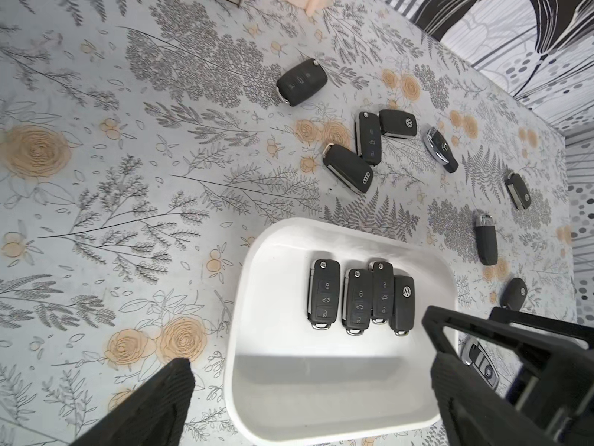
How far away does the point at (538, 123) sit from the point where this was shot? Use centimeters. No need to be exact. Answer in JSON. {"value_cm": 54}
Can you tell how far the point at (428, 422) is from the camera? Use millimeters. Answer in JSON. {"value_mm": 239}
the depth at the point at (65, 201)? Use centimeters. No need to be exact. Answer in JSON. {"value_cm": 21}
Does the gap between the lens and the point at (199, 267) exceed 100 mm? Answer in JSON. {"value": true}
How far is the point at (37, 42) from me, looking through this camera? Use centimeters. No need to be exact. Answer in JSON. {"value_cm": 22}
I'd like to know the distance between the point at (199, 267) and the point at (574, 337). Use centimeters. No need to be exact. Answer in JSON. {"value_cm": 30}
